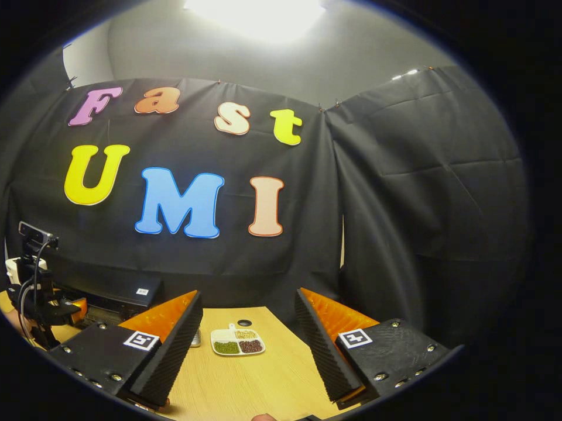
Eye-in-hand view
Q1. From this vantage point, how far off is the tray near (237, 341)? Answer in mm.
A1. 422mm.

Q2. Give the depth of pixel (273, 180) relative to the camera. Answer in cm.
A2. 83.7cm.

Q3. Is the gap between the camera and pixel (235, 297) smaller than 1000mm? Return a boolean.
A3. True

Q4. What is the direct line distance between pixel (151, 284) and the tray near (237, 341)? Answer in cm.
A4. 32.9cm.

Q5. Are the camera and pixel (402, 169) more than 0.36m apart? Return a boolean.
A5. True

